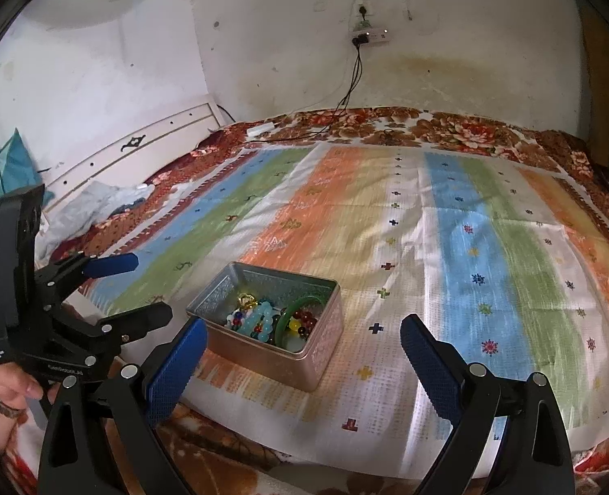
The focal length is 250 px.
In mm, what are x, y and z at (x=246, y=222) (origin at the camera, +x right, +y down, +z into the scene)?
(-115, -49, 491)

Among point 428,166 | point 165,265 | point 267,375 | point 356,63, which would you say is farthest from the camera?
point 356,63

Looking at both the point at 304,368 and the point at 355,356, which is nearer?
the point at 304,368

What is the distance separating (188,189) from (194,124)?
0.685 metres

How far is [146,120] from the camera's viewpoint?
91.1 centimetres

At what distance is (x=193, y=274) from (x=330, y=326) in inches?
10.31

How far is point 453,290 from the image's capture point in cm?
28.0

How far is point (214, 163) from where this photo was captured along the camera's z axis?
35.52 inches

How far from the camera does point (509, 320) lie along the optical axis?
220mm

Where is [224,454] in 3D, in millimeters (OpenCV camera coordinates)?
(-72, 183, 156)

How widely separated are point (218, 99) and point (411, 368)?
1.588 m

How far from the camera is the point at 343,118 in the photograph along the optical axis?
1024mm

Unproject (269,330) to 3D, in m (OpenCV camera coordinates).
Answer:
(-0.038, 0.090, 0.261)

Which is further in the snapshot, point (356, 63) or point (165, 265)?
point (356, 63)

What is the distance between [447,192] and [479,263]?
230 mm

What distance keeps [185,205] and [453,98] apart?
3.717 ft

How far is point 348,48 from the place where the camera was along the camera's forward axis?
0.849m

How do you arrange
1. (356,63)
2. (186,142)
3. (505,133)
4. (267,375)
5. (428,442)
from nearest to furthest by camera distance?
(428,442)
(267,375)
(505,133)
(356,63)
(186,142)

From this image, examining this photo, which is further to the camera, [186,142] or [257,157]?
[186,142]

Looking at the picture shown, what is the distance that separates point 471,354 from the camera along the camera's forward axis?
204 mm

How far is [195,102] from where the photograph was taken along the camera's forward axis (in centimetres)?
114.7

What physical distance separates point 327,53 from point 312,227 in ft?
3.215

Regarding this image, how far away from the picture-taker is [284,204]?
1.764ft
